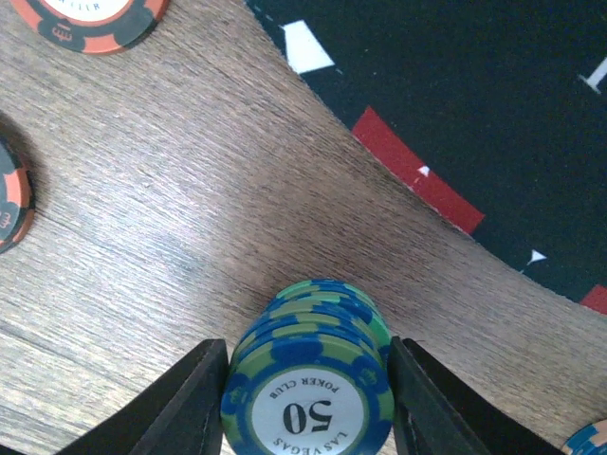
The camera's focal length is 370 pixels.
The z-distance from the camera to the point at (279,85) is 10 cm.
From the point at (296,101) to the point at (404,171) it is 3 cm.
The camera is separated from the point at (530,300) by 11 cm.
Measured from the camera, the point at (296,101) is 10 cm away.
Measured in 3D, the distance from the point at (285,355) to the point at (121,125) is 7 cm.
